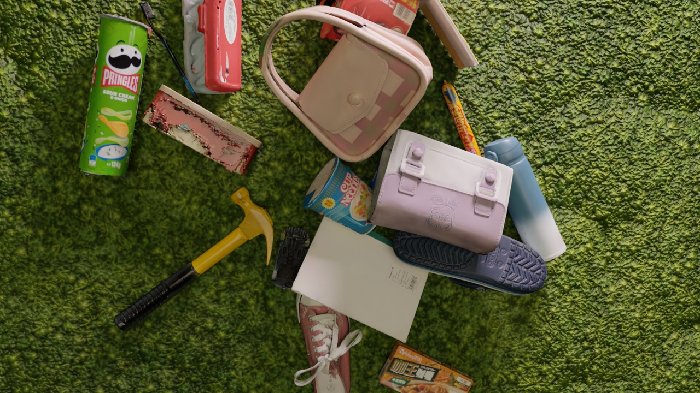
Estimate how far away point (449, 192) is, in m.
0.718
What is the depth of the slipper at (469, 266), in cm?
83.6
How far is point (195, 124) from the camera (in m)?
0.732
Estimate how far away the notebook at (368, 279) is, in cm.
83.0
